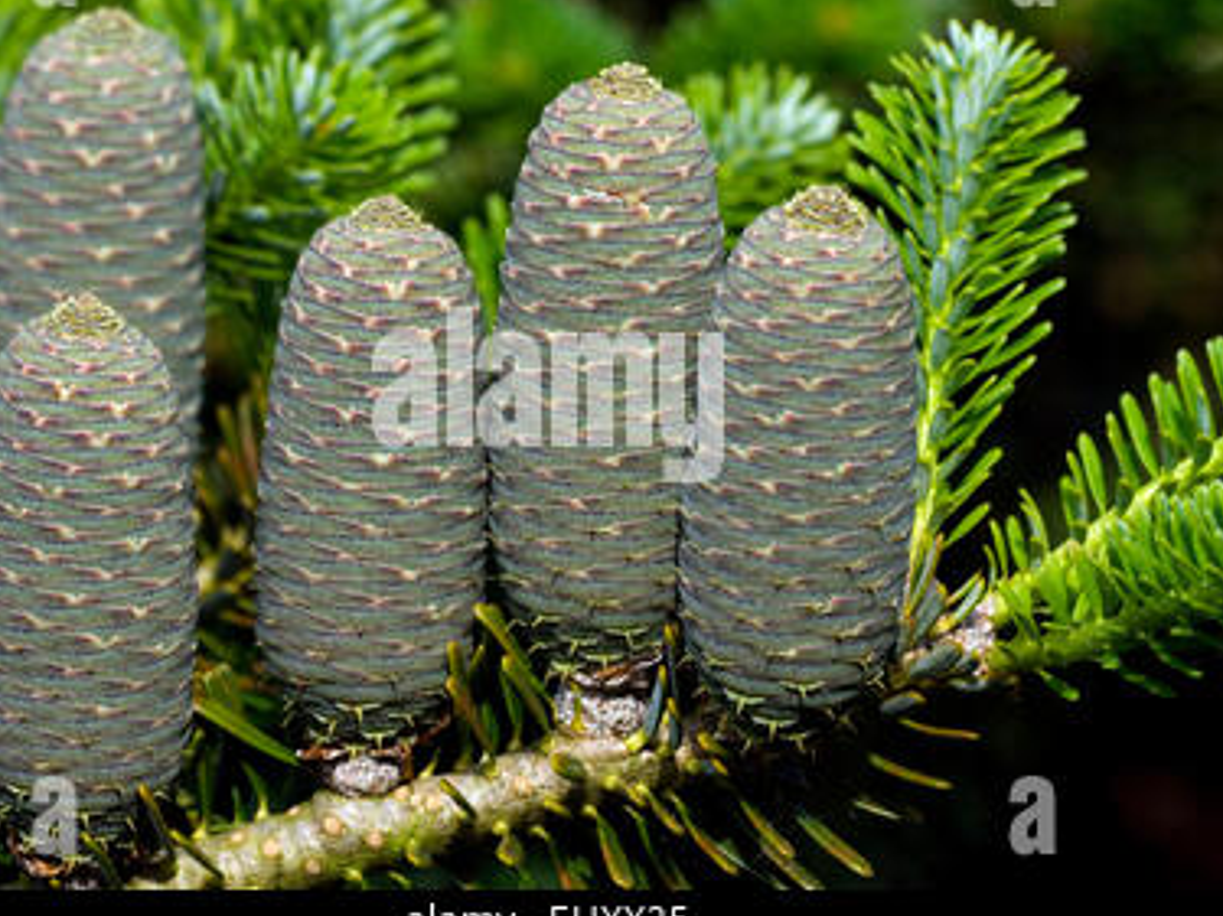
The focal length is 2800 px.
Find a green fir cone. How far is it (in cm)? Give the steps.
Pixel: (604, 281)
Edge pixels: (578, 666), (624, 66)
Size in the image = √((624 − 578)² + (666 − 66)²) = 602 px
Physical size ≈ 6.2 cm
Distance from the camera = focal length × physical size / size in the image = 2800 × 6.2 / 602 = 28.8 cm
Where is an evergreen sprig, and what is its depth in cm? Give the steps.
Pixel: (973, 239)
Edge pixels: (921, 572), (980, 24)
Size in the image = √((980 − 921)² + (572 − 24)²) = 551 px
Physical size ≈ 6.3 cm
Distance from the camera = focal length × physical size / size in the image = 2800 × 6.3 / 551 = 32.0 cm
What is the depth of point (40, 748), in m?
0.292
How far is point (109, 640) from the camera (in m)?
0.288
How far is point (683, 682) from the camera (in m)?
0.307
